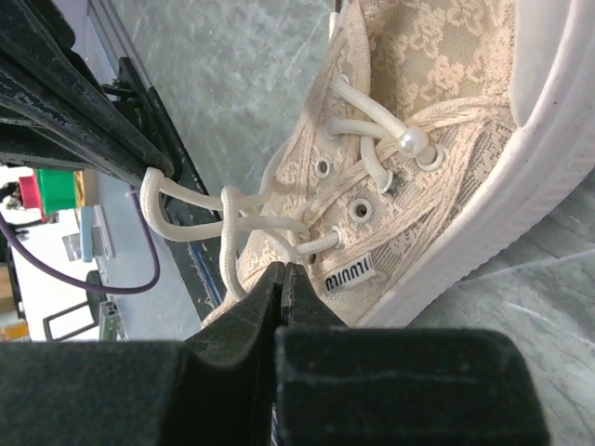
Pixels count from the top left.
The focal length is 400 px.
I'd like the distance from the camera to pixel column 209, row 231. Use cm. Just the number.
14.6
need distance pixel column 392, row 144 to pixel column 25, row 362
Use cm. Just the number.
11.8
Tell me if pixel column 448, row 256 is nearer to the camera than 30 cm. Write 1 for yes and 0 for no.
1
